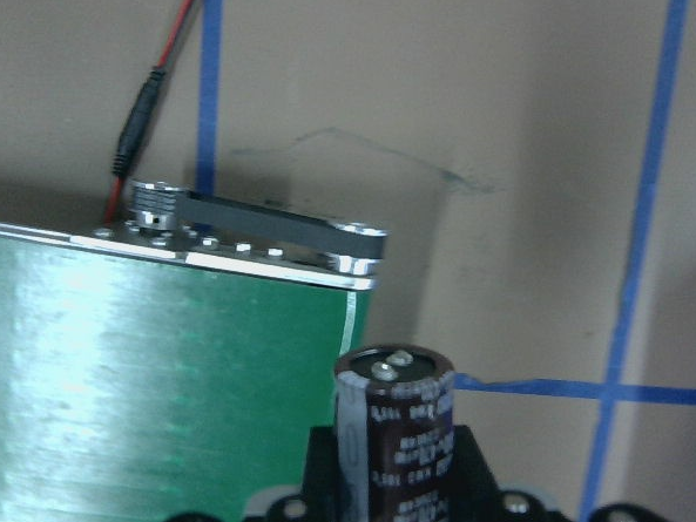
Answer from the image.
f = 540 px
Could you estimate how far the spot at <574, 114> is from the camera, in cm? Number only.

27.4

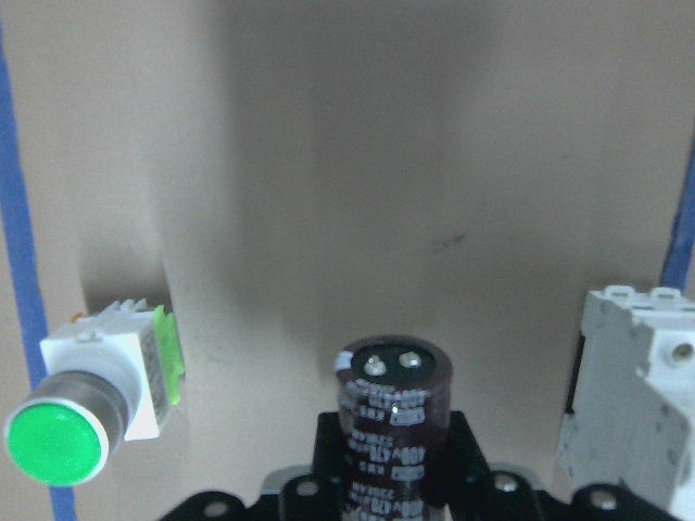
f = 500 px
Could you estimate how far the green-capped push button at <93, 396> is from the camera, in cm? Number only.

13.7

